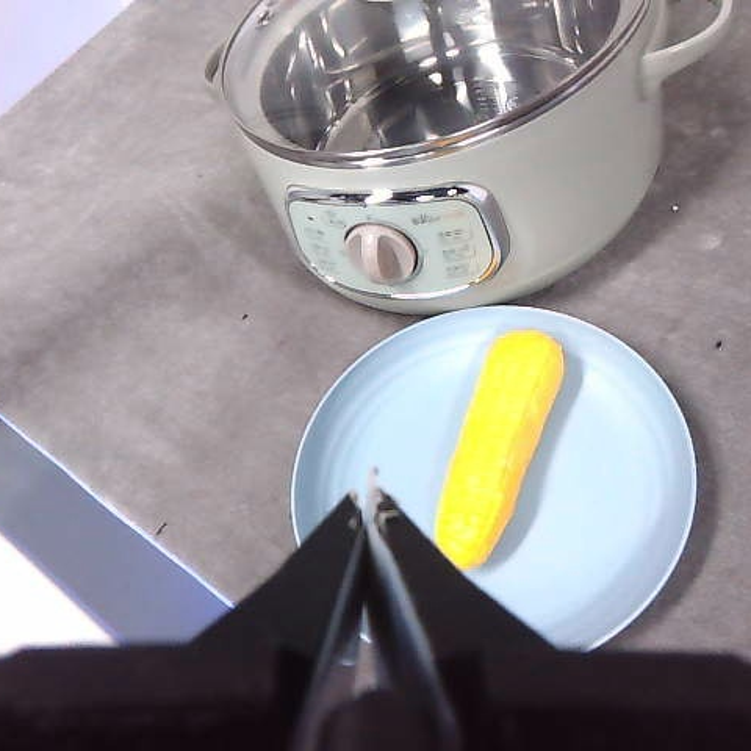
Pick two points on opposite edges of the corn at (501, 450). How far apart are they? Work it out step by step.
True size ≈ 3.7 cm
Opposite edges: (459, 435), (529, 461)
Size in the image = √((529 - 459)² + (461 - 435)²) = 75 px
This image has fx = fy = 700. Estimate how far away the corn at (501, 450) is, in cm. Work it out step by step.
Distance = focal length × true size / size in the image = 700 × 3.7 / 75 = 34.5 cm
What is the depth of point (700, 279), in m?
0.401
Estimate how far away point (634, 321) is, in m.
0.400
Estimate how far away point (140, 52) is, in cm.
77.4
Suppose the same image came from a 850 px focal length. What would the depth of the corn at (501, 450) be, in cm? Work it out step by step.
Distance = focal length × true size / size in the image = 850 × 3.7 / 75 = 41.9 cm
